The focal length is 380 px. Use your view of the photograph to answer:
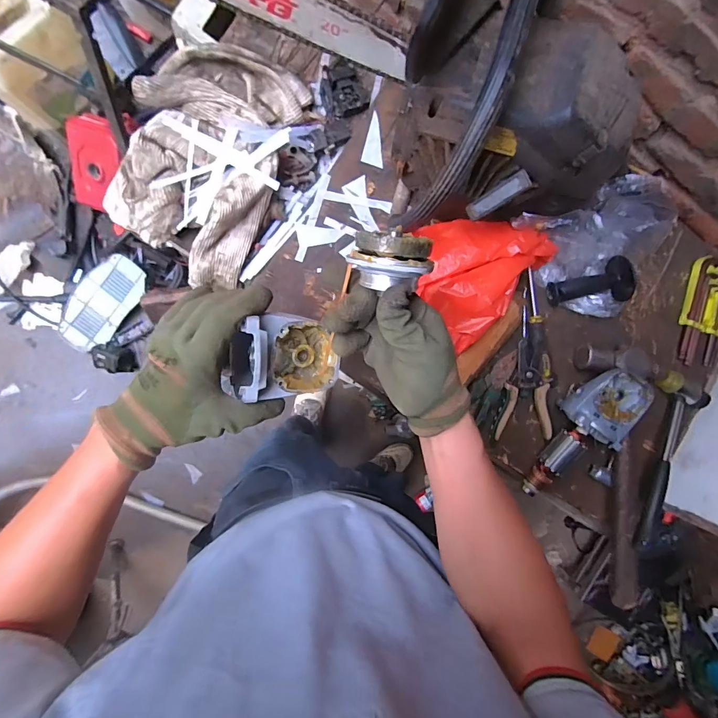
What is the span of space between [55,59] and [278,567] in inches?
51.99

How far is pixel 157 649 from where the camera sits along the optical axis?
0.795 feet

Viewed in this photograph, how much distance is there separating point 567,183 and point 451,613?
0.466 m

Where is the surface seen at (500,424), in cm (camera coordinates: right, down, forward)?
(20.8, 9.4, 54.8)

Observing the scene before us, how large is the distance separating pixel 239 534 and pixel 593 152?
0.528 metres

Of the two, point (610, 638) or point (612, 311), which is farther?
point (610, 638)

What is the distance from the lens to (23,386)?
1325mm

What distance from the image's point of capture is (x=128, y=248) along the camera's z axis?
124.2cm

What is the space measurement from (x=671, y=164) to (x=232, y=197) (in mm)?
761

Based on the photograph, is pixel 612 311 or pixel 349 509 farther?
pixel 612 311

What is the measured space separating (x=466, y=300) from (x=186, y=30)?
921 mm

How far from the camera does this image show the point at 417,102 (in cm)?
39.3

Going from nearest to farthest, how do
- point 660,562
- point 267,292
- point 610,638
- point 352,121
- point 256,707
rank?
point 256,707 → point 267,292 → point 352,121 → point 660,562 → point 610,638

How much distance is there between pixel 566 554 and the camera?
4.472 ft

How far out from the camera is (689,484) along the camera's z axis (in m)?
0.609

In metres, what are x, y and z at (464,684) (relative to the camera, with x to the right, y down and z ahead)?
(0.077, 0.234, 0.278)

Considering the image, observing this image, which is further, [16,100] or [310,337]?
[16,100]

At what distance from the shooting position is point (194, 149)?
476 millimetres

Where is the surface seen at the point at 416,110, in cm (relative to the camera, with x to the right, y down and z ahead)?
(6.3, -26.4, 39.9)

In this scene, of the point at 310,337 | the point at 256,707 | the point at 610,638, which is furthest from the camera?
the point at 610,638

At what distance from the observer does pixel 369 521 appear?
40.6 centimetres

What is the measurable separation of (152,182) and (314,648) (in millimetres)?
521

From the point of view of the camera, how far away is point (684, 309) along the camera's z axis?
1.917 ft
